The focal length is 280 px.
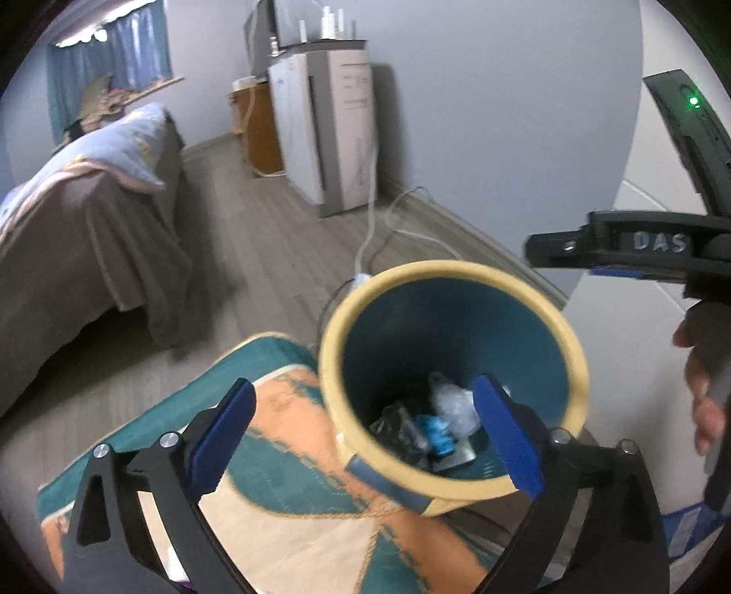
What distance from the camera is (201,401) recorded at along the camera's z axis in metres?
0.230

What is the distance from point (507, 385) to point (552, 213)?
382 millimetres

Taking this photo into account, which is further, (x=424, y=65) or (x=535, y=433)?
(x=424, y=65)

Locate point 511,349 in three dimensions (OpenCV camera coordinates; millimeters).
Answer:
(189, 62, 327)

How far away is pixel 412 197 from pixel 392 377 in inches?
26.40

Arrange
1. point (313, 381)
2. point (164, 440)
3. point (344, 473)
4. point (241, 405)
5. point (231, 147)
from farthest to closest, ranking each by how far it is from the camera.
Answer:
point (231, 147) > point (313, 381) > point (344, 473) > point (241, 405) > point (164, 440)

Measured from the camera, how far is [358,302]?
11.18 inches

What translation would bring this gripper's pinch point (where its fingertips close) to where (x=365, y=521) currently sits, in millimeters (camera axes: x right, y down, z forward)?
(0, 129, 31)

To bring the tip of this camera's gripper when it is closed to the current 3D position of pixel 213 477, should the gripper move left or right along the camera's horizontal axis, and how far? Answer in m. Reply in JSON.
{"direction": "left", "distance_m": 0.049}

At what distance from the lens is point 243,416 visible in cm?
9.6

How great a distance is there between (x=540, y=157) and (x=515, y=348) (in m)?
0.409

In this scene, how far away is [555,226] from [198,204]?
1.436 metres

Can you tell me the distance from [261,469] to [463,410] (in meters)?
0.278

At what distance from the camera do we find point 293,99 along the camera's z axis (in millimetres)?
679

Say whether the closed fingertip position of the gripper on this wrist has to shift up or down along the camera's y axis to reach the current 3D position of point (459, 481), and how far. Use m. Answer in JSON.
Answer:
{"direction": "down", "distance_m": 0.090}

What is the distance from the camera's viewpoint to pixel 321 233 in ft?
2.832

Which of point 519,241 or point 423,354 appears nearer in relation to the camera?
point 423,354

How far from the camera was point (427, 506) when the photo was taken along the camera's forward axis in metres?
0.152

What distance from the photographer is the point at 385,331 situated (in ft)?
1.083

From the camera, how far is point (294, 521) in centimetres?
16.4

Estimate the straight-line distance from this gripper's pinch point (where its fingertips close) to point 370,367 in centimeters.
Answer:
21.3

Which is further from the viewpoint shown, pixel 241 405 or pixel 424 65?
pixel 424 65

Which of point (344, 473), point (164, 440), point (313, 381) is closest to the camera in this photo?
point (164, 440)

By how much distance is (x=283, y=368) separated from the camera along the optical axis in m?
0.266

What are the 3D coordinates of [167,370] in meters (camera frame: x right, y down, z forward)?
(-0.468, 0.163, 0.526)

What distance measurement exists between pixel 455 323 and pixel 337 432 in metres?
0.229

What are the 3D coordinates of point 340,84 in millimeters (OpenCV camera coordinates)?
(-77, -633, 641)
